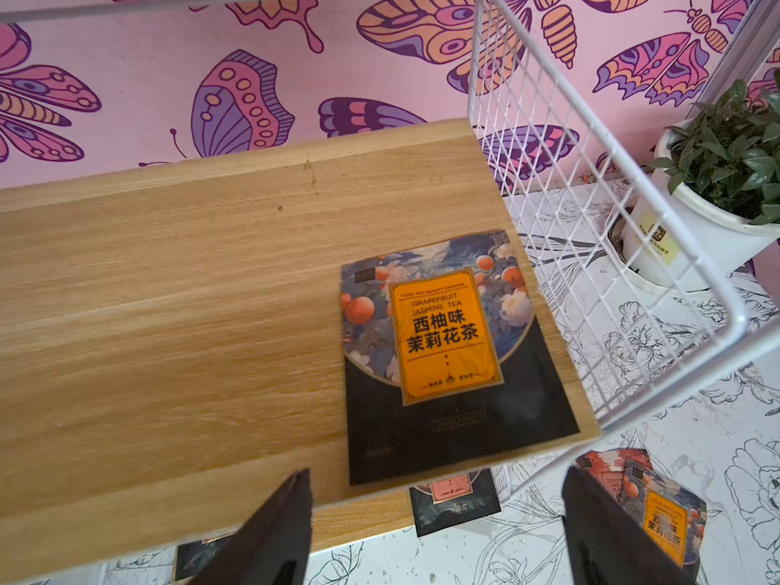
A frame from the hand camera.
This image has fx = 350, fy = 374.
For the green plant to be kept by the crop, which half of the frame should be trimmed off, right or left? left
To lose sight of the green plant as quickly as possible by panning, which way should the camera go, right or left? left
